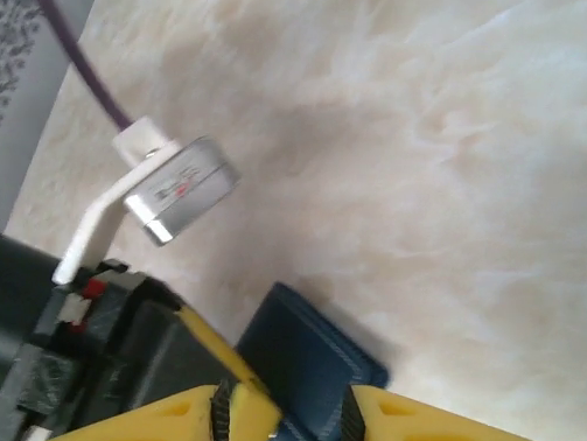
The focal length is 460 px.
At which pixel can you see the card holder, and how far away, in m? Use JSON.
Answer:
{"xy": [312, 370], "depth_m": 0.206}

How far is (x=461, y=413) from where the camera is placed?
0.173 meters

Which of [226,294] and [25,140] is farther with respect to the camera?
[25,140]

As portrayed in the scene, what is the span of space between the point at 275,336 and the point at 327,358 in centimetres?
3.3

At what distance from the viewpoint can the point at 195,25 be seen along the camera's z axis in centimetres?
42.1

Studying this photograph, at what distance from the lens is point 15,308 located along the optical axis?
16.1cm

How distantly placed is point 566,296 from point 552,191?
0.136 ft

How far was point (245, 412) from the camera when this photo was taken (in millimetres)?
172

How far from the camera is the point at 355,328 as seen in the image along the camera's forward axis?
21.4 cm

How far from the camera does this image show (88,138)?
50.2 cm

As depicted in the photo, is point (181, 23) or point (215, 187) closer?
point (215, 187)

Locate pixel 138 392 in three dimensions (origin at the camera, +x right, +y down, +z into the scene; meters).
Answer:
(-0.055, 0.061, 0.160)

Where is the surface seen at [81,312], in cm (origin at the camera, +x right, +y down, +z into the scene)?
(-7.4, 3.2, 15.6)

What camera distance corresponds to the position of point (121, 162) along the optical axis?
16.79 inches

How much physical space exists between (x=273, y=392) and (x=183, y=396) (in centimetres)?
14.2

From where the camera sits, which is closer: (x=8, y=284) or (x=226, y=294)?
(x=8, y=284)

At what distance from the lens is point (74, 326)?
156 millimetres

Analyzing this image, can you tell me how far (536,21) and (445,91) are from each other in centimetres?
4.7
